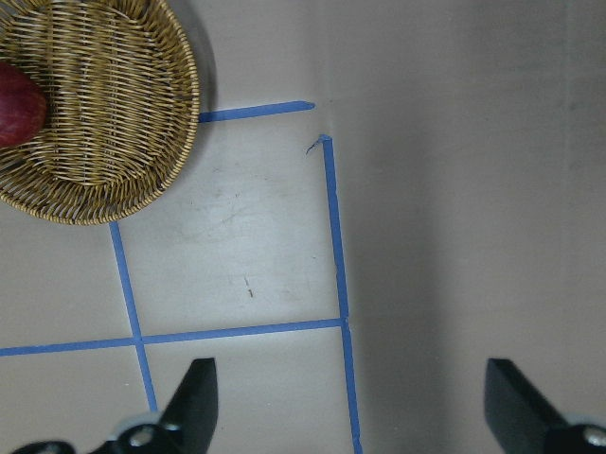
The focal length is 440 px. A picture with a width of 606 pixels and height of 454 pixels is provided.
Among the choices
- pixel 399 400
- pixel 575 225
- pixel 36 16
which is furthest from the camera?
pixel 399 400

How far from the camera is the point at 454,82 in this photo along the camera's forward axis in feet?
1.416

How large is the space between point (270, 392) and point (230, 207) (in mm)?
225

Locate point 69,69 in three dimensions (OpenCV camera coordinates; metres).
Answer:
(-0.235, -0.155, 0.432)

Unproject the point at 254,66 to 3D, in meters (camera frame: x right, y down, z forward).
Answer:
(-0.053, -0.158, 0.434)

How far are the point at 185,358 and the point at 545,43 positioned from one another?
0.507 meters

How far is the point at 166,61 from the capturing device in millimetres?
425

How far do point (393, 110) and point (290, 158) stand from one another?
0.115 metres

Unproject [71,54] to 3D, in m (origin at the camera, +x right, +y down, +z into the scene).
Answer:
(-0.232, -0.169, 0.429)

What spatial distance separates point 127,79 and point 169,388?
1.149 feet

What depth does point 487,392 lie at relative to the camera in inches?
5.72

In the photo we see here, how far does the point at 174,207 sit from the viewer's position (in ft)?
1.542

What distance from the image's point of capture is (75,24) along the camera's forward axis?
42.3cm

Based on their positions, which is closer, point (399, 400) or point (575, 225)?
point (575, 225)

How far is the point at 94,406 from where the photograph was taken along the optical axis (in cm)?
53.1

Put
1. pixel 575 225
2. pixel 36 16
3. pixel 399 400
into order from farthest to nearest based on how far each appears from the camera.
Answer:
pixel 399 400
pixel 575 225
pixel 36 16

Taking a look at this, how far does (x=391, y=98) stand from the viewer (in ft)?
1.435

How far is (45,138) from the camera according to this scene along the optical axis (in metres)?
0.448

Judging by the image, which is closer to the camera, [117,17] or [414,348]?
[117,17]

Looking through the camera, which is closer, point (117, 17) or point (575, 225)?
point (117, 17)

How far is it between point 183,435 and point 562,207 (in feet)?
1.514

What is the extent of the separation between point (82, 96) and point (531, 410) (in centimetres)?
46.5

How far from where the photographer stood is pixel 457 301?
0.484 meters
